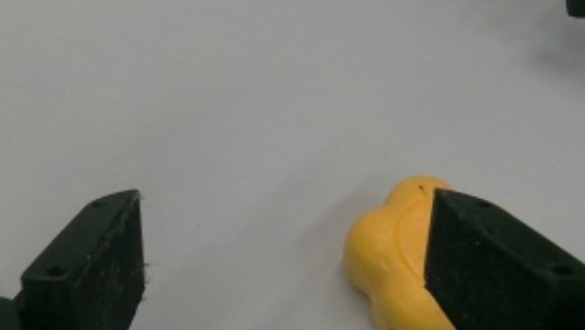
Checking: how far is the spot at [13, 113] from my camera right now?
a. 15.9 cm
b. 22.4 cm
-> b
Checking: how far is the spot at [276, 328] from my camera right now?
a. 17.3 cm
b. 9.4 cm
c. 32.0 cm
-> a
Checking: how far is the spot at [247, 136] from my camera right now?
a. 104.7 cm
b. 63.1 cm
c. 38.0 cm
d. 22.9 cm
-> d
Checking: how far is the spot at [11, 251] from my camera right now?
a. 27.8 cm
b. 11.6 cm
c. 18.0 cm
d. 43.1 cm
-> c
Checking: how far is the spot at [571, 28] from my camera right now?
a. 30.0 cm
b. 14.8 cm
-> a
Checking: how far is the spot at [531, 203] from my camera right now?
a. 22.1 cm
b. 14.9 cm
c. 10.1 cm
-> a
